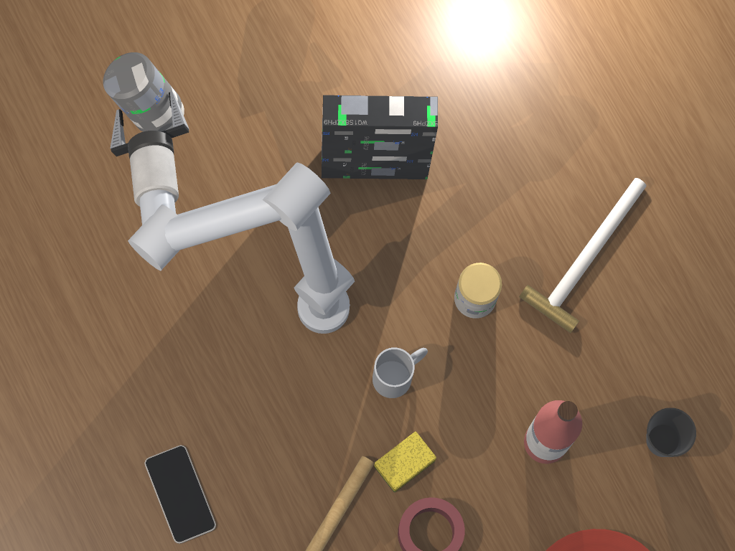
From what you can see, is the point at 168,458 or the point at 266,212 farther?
the point at 168,458

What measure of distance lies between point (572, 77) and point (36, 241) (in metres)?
1.003

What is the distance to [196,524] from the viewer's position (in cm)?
336.4

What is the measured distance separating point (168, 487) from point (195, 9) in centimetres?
87.3

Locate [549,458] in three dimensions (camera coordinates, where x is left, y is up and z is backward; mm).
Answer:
(-307, -309, -3356)

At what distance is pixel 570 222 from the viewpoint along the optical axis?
11.563ft

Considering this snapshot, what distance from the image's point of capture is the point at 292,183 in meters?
2.915

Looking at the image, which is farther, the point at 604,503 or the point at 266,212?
the point at 604,503

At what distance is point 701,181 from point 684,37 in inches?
10.77

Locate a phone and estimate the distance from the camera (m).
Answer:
(180, 494), 3.376 m

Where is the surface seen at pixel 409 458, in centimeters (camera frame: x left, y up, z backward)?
(-7.1, -31.2, -337.6)

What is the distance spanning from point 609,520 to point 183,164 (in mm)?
973

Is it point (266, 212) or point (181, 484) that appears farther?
point (181, 484)

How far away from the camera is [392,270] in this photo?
3493 millimetres

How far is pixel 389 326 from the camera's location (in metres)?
3.468

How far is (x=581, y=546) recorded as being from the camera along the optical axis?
3.371 meters

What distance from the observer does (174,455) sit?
3.392 metres

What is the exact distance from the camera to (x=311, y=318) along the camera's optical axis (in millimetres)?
3431
